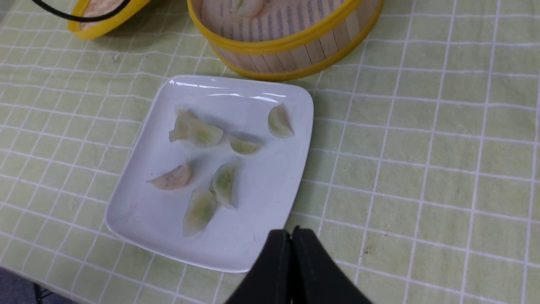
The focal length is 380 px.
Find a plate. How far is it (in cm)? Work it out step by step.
Position in the image: (231, 102)
Opposite edges: (180, 260), (244, 80)
Apparent size = √((244 - 180)² + (260 - 80)²) = 191 px
Actual size ≈ 23.7 cm
Distance from the camera = focal length × actual size / apparent size = 380 × 23.7 / 191 = 47.2 cm
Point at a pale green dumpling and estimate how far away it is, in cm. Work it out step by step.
Position in the image: (203, 204)
Opposite edges: (193, 234), (207, 190)
Apparent size = √((207 - 193)² + (234 - 190)²) = 46 px
Actual size ≈ 5.4 cm
Distance from the camera = focal length × actual size / apparent size = 380 × 5.4 / 46 = 44.6 cm
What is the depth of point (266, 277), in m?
0.086
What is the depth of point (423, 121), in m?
0.414
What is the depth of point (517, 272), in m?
0.332
